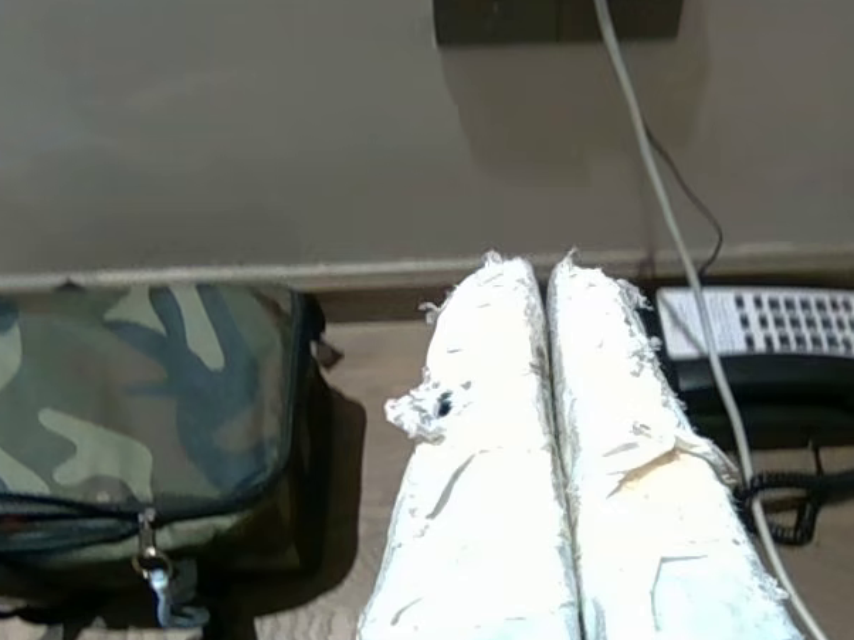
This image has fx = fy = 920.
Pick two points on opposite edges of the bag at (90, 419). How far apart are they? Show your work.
Actual size ≈ 27.3 cm
Edge pixels: (85, 616), (95, 289)
Size in the image = √((95 - 85)² + (616 - 289)²) = 327 px
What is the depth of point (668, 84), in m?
0.702
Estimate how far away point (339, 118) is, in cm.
72.6
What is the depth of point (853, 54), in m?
0.685
